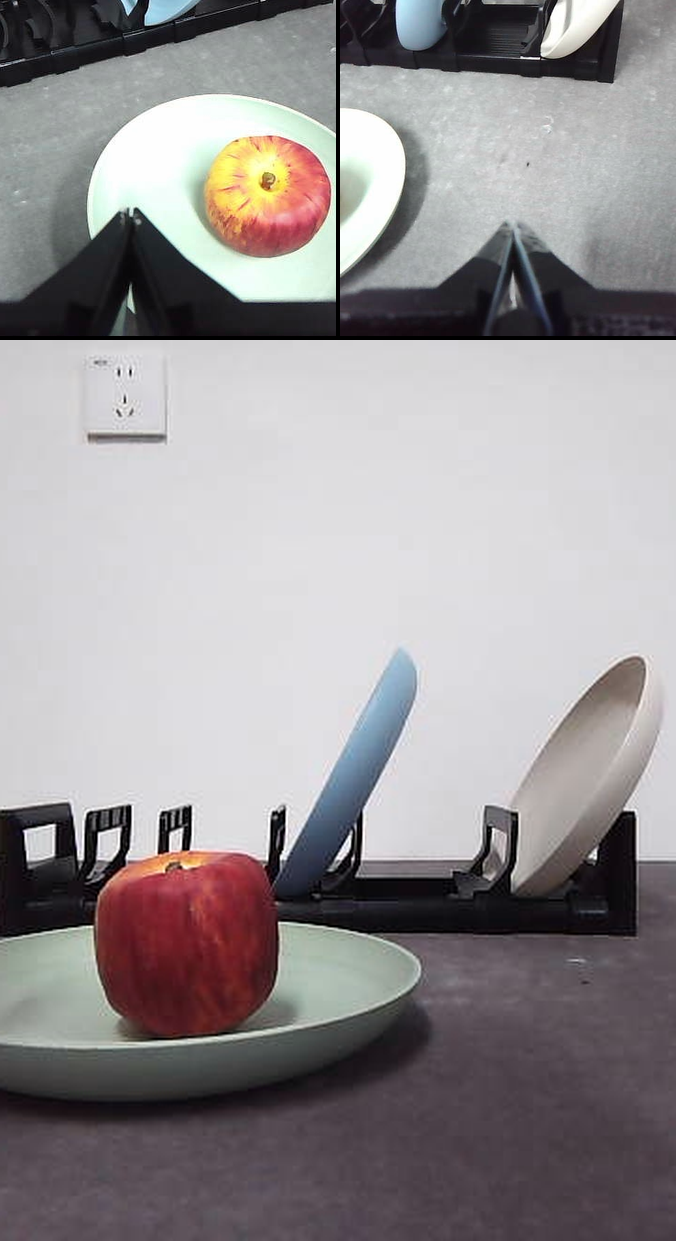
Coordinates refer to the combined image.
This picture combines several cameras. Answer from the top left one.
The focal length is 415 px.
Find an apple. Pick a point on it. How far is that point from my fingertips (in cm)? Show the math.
Where the fingertips would meet: pixel (129, 221), depth: about 13.3 cm
Apple: pixel (267, 194), depth: about 24.5 cm
Forward = object depth - fingertip depth = 24.5 - 13.3 = 11.2 cm
Right of the fingertips: about 8.1 cm
Down from the fingertips: about 0.6 cm
Total distance = sqrt(forward^2 + right^2 + down^2) = sqrt(11.2^2 + 8.1^2 + 0.6^2) = 13.8 cm
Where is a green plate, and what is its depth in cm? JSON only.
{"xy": [149, 164], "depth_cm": 31.5}
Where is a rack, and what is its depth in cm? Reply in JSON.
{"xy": [59, 46], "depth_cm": 38.6}
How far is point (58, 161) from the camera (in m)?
0.327
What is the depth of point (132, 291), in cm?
11.5
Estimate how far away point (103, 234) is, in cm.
10.9
